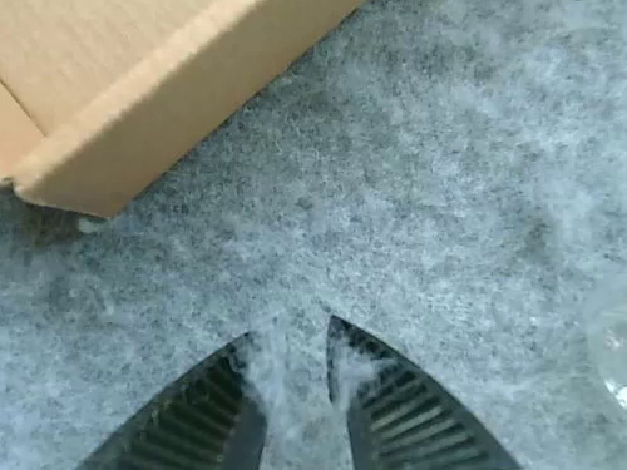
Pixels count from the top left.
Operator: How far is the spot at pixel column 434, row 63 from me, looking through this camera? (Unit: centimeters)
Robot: 13.6cm
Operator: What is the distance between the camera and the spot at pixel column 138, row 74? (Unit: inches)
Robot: 3.7in
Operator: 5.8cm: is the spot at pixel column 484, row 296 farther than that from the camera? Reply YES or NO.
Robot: YES
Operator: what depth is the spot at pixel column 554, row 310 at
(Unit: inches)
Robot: 5.1in
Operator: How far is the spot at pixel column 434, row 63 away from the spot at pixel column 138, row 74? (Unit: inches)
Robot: 2.8in
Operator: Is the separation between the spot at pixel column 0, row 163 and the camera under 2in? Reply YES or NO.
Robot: NO
